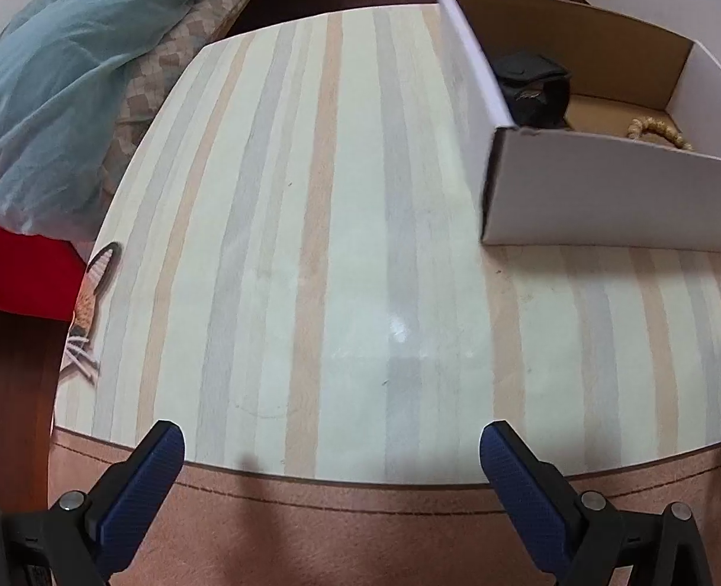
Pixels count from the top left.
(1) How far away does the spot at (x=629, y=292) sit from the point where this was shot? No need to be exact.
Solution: Roughly 14 cm
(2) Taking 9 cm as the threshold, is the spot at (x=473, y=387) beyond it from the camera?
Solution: Yes
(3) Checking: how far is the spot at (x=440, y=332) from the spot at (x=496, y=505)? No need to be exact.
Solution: Roughly 7 cm
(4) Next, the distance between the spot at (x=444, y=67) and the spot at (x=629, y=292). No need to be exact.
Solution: Roughly 18 cm
